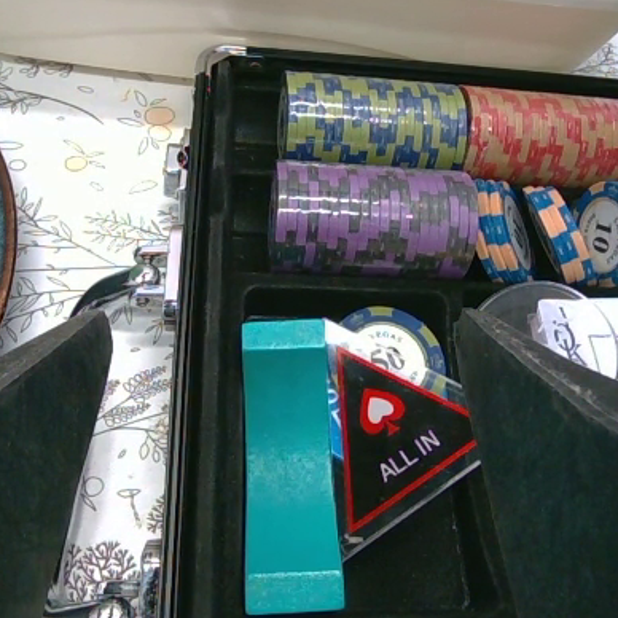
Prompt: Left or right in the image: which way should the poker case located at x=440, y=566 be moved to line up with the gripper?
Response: left

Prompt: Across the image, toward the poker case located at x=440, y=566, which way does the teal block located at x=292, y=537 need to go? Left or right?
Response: right

